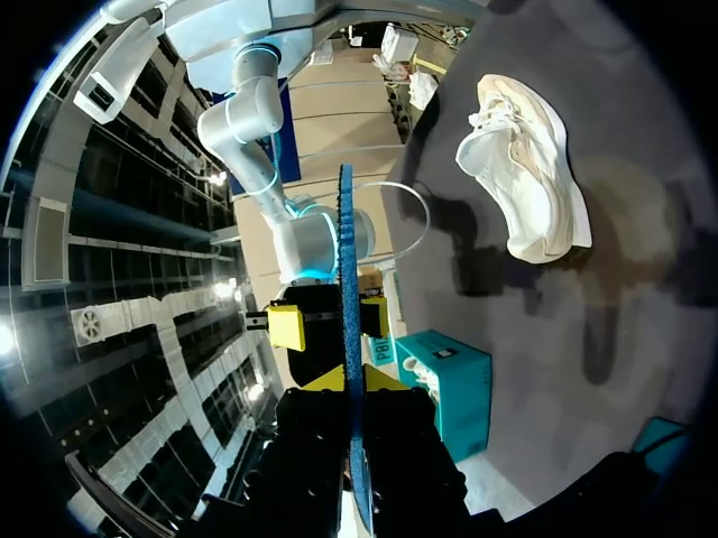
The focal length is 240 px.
Compared with the spot at pixel (263, 80), is the spot at pixel (211, 161) farther from the camera?
[A] Yes
[B] No
A
What's the range from the camera to the spot at pixel (434, 244)?
[A] 142.0 centimetres
[B] 299.7 centimetres
[C] 67.3 centimetres
[D] 632.7 centimetres
C
For this photo, is the spot at pixel (219, 359) or the spot at pixel (175, 167) closer to the camera?
[A] the spot at pixel (175, 167)
[B] the spot at pixel (219, 359)
A
what depth is the spot at pixel (481, 177) at
[A] 49.2 centimetres
[B] 34.9 centimetres
[C] 24.8 centimetres
[D] 17.6 centimetres
C
If I'm looking through this camera, how far away is the spot at pixel (442, 404)?
[A] 19.6 centimetres
[B] 9.0 centimetres
[C] 42.9 centimetres
C
Please give distance of the spot at pixel (434, 244) from the spot at pixel (481, 177).
[A] 161.2 centimetres
[B] 83.5 centimetres
[C] 43.2 centimetres
C
